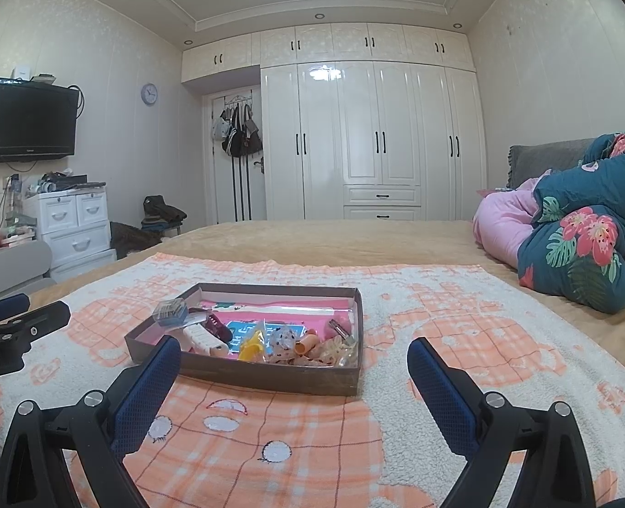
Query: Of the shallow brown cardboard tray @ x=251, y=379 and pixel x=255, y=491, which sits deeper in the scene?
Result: shallow brown cardboard tray @ x=251, y=379
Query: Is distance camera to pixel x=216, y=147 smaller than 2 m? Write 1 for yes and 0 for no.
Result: 0
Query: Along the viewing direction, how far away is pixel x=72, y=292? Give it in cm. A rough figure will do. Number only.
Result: 53
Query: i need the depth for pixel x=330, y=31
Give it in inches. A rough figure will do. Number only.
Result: 93
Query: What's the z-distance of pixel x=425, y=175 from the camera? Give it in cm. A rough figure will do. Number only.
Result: 262
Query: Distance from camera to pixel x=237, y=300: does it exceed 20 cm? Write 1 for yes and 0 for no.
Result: 1
